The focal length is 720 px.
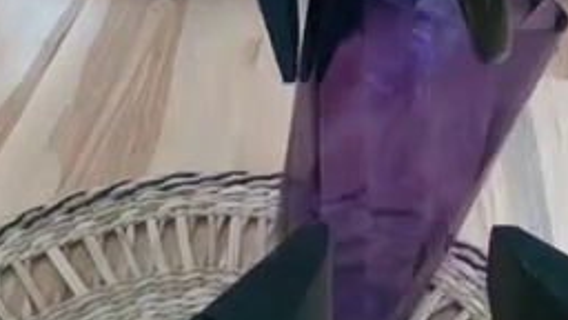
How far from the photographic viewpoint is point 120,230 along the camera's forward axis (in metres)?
0.372

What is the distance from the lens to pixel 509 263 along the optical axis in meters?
0.091

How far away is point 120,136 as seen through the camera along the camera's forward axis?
0.427m

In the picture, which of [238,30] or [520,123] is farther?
[238,30]

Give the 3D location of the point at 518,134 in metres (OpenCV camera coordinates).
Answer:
(0.140, -0.015, 0.415)

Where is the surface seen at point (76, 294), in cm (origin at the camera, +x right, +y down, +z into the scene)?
(-9.6, 6.3, 34.7)

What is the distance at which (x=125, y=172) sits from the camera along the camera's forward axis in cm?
40.7

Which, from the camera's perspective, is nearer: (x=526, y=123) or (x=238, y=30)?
(x=526, y=123)

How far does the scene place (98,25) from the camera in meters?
0.507

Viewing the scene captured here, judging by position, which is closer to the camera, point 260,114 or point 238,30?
point 260,114

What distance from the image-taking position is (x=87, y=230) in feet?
1.222

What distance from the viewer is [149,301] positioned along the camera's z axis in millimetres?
342

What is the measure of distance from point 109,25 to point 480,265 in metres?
0.307

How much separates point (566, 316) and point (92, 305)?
0.297 meters

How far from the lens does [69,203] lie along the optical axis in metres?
0.386

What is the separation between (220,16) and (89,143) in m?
0.142

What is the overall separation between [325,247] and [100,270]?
27.9cm

